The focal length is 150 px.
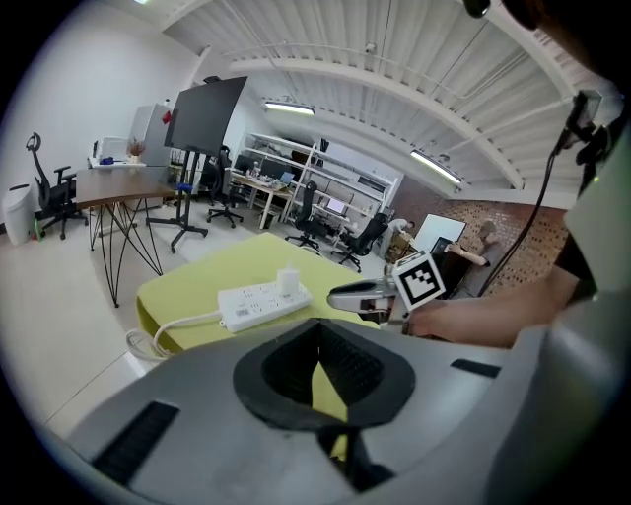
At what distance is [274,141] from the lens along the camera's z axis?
327.3cm

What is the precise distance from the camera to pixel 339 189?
14.704ft

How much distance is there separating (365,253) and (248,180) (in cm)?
262.4

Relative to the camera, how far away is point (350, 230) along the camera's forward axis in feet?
8.73

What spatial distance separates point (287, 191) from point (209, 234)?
180.2 centimetres

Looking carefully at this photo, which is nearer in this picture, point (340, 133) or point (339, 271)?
point (339, 271)

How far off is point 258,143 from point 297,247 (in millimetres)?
4585

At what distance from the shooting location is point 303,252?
69.8 centimetres

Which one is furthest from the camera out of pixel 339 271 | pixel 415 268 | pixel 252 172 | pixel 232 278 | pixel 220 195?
pixel 252 172

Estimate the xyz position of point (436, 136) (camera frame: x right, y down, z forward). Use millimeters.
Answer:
(2117, -2016, 1821)

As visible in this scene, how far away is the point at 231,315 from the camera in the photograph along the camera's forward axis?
241 mm

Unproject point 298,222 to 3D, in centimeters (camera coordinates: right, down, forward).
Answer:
(-29.5, -44.9, 236.1)

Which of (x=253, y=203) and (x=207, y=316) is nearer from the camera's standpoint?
(x=207, y=316)

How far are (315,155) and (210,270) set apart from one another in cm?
358.0

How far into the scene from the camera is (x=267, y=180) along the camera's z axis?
287.2 cm

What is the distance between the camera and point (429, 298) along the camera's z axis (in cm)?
18.4

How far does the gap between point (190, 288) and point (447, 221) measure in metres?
3.52

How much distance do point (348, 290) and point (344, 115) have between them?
13.189 ft

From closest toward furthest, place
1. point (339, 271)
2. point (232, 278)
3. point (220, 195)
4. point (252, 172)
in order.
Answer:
1. point (232, 278)
2. point (339, 271)
3. point (220, 195)
4. point (252, 172)

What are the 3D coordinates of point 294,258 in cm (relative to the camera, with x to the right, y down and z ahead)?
(-9.1, 3.5, 60.3)

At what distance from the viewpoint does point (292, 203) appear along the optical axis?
335.5 centimetres

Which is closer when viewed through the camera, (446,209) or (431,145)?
(431,145)

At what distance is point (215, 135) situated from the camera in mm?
884
